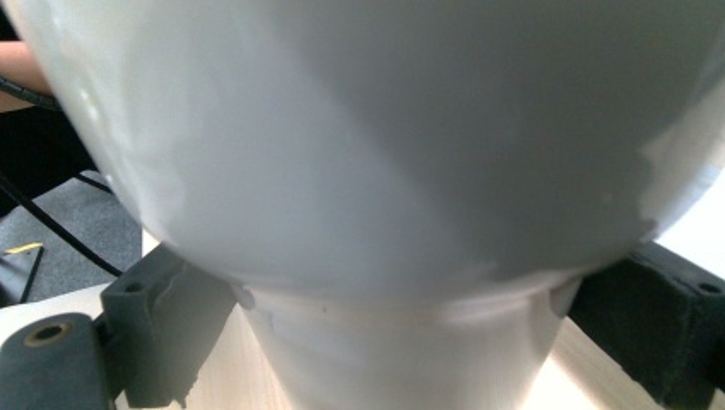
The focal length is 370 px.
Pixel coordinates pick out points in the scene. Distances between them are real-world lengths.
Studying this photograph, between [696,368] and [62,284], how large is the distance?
162.4 centimetres

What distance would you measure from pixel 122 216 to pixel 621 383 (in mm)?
1711

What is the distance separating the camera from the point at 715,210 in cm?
22.7

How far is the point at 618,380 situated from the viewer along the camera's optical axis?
0.544 feet

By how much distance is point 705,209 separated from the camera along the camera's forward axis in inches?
9.03

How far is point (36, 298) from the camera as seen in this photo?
1216mm

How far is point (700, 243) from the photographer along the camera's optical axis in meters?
0.210

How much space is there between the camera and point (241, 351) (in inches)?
7.81

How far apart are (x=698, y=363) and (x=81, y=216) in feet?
6.187

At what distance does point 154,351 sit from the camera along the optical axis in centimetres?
6.6

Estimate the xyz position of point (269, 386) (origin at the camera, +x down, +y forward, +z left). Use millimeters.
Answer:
(88, 179, 45)

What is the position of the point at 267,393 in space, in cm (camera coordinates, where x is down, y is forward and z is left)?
(8.9, 17.5, 4.4)

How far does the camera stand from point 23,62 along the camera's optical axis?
0.320 meters

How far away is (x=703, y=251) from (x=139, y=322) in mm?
269

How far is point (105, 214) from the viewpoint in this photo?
1505 millimetres

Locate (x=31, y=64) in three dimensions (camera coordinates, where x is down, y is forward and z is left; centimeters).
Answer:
(-12.3, 32.2, 28.7)
